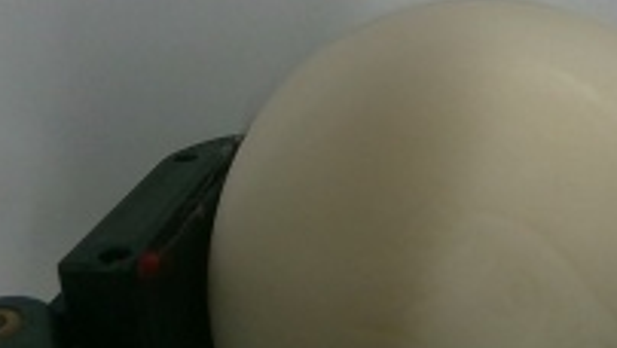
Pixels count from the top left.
Of the spot at x=87, y=184 and the smooth cream-white ball located at x=496, y=267, which has the smaller depth?
=> smooth cream-white ball located at x=496, y=267
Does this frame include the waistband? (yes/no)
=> no
